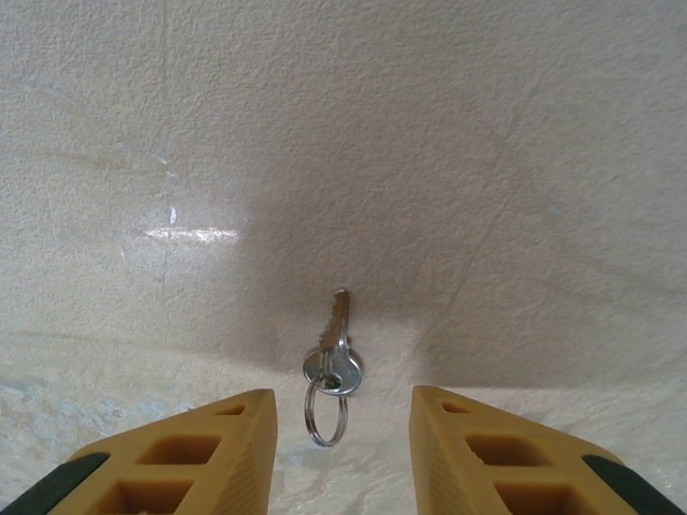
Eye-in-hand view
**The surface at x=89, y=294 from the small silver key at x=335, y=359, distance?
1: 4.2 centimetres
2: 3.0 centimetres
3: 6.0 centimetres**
3

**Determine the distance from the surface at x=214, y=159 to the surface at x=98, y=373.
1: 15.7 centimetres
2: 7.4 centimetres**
2

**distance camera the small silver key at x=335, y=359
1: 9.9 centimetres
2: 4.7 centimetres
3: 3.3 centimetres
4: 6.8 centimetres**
1

